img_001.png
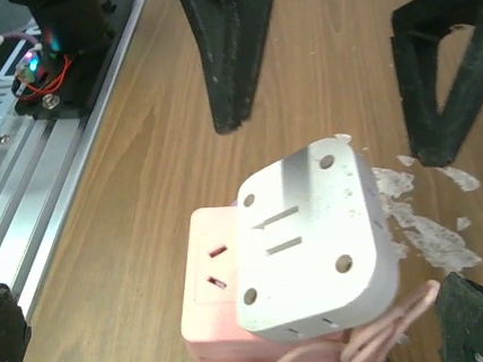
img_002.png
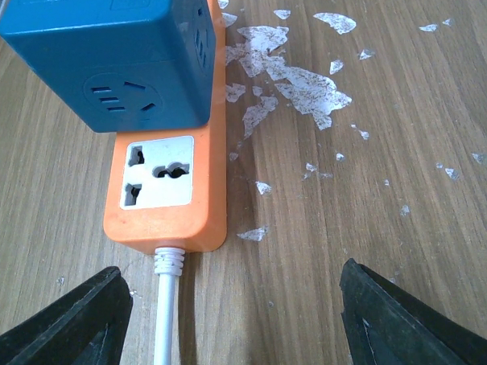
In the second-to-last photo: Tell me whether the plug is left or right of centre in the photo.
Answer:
right
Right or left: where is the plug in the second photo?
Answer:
left
